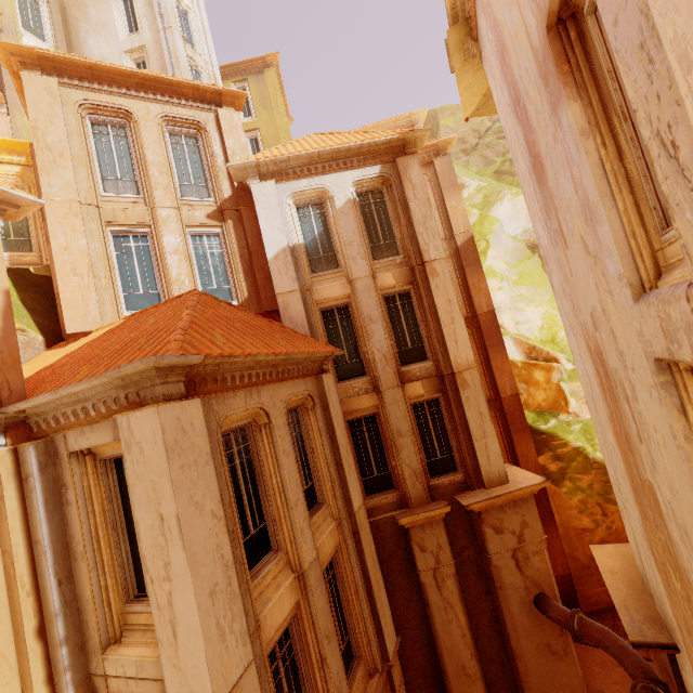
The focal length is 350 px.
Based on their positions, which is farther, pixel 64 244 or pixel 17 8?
pixel 17 8

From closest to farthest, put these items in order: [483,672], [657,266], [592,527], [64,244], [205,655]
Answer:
[657,266]
[205,655]
[64,244]
[483,672]
[592,527]

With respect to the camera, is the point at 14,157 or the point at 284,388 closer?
the point at 284,388

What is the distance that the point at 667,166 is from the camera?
245cm

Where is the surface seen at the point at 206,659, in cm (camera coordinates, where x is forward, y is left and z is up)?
(436, 176, -394)

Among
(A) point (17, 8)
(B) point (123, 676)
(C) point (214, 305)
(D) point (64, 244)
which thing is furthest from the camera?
(A) point (17, 8)

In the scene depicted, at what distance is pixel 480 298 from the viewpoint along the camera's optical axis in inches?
618

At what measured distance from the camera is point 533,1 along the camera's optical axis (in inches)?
163

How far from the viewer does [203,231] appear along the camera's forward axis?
473 inches

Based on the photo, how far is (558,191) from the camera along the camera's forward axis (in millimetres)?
5457

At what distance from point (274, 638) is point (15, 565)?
4.25m

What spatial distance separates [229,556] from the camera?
16.7 ft

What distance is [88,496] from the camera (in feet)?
18.8

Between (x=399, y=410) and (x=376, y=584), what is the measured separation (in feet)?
16.0

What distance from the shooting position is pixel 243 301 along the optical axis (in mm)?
12031

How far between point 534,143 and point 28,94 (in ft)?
44.1

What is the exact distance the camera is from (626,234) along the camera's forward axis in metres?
3.70

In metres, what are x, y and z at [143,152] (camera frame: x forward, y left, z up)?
(11.34, 6.64, 6.36)

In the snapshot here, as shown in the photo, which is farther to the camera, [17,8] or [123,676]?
[17,8]

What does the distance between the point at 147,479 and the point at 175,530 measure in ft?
2.55

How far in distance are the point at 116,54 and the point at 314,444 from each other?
895 inches

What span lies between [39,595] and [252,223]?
36.0ft

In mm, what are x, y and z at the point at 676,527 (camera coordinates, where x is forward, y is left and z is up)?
(4488, -4271, -2349)
